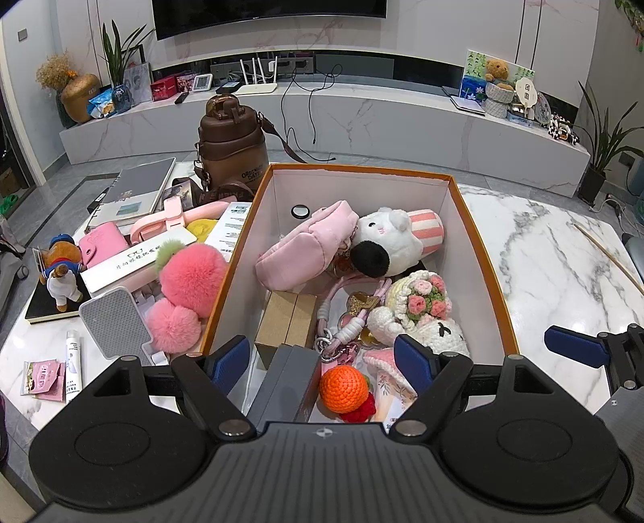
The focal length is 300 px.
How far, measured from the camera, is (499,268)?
30.4 cm

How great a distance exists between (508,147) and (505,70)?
0.398m

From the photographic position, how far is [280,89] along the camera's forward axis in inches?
49.06

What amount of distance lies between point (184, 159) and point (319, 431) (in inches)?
67.31

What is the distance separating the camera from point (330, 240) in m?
0.186

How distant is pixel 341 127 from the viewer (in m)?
1.290

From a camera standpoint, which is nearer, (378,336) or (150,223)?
(378,336)

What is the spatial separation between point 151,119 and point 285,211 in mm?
1686

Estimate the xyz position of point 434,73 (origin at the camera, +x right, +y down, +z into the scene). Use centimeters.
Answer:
(56.7, -101.0, 124.0)

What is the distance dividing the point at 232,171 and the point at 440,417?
33.2cm

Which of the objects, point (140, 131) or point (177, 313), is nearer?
point (177, 313)

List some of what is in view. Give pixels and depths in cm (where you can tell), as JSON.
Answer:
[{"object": "marble table", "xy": [564, 257]}, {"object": "orange box", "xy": [477, 243], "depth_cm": 19.3}]

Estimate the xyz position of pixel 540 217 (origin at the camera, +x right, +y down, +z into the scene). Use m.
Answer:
(0.345, -0.082, 0.386)

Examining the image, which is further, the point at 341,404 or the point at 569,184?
the point at 569,184

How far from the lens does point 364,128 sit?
50.07 inches

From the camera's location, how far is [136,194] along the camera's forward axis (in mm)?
394

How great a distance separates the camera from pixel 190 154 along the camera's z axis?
148.5cm

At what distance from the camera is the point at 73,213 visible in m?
1.292
